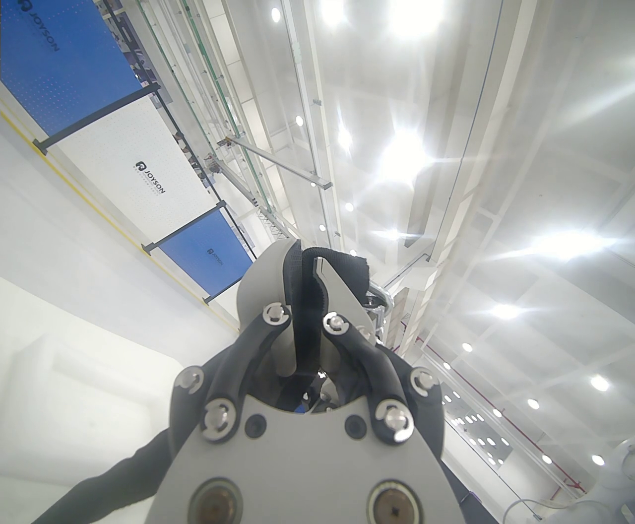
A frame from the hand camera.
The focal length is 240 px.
### Is the surface at (108, 258) further away from the camera than the surface at (469, 184)?
A. No
B. Yes
A. No

### the depth at the surface at (520, 393)?
A. 1.20 metres
B. 11.52 metres
C. 2.55 metres
D. 5.42 metres
D. 5.42 metres

### From where this photo was taken, how far away is the surface at (312, 423)?
A. 0.03 metres
B. 0.13 metres
C. 0.06 metres
D. 0.29 metres
C. 0.06 metres

### Find the difference in distance from the camera, the surface at (361, 162) versus the surface at (369, 85).
A. 1.07 metres
B. 0.17 metres
C. 0.31 metres
D. 0.58 metres
A. 1.07 metres

### What distance separates the surface at (275, 13) from the camera?
A. 3.77 metres
B. 2.15 metres
A. 3.77 metres

